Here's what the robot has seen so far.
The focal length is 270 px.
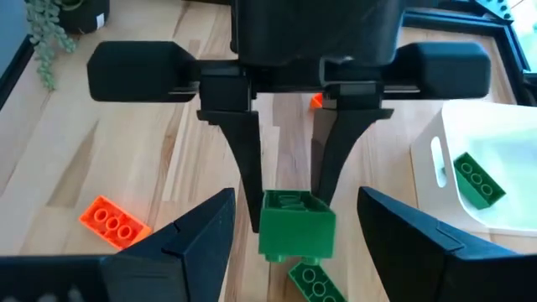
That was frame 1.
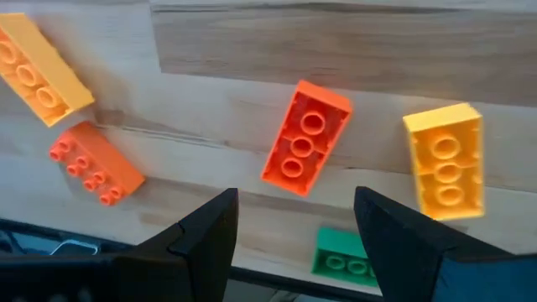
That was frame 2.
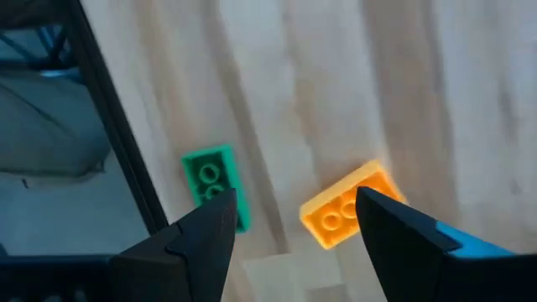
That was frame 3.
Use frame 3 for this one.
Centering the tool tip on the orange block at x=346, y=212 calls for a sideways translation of 4.1 cm right.
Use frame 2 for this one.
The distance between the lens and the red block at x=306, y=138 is 14.7 cm.
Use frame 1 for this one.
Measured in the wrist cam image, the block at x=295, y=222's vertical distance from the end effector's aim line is 1.4 cm down.
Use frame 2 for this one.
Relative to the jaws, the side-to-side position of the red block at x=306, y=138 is 0.8 cm right.
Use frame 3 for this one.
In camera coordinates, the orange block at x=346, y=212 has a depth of 18.9 cm.
